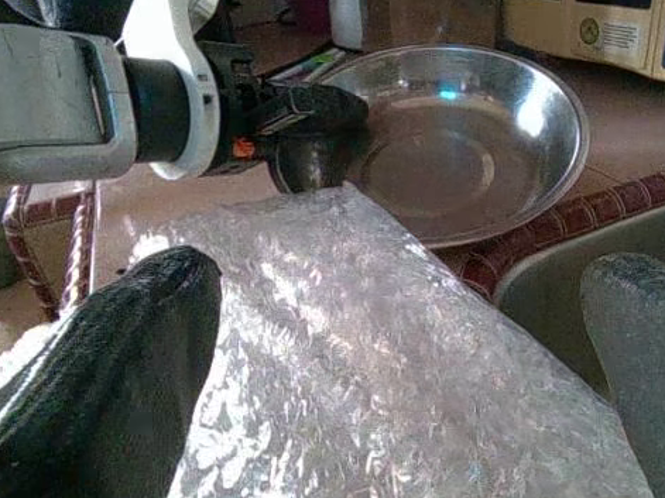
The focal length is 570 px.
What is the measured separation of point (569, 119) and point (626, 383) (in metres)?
0.233

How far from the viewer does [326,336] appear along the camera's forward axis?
17.7 cm

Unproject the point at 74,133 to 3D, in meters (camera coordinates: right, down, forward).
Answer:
(-0.104, -0.047, 0.234)

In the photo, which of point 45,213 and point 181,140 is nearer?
point 181,140

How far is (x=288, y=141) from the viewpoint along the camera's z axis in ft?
0.978

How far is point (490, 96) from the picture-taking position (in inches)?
13.23

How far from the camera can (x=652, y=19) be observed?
36.3 centimetres

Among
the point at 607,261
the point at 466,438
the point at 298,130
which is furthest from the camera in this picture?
the point at 298,130

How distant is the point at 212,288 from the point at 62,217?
346mm

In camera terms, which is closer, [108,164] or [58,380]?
[58,380]

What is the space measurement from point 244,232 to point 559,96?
18.7 cm

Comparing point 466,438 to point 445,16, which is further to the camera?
point 445,16

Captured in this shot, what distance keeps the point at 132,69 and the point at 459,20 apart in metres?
0.339

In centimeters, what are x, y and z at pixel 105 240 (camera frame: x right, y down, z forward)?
(-13.3, -0.5, 34.1)

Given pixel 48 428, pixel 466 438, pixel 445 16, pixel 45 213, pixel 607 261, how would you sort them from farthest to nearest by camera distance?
pixel 445 16 > pixel 45 213 > pixel 466 438 > pixel 607 261 > pixel 48 428

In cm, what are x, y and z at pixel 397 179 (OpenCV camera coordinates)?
(3.8, -4.1, 32.5)

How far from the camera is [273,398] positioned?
0.162 meters

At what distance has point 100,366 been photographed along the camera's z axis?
0.217ft

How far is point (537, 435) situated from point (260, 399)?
7.6cm

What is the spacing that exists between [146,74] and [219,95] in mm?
33

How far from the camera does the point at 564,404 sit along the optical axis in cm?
14.0

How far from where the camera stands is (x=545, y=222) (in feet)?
0.958

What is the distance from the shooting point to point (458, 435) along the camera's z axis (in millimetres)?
137
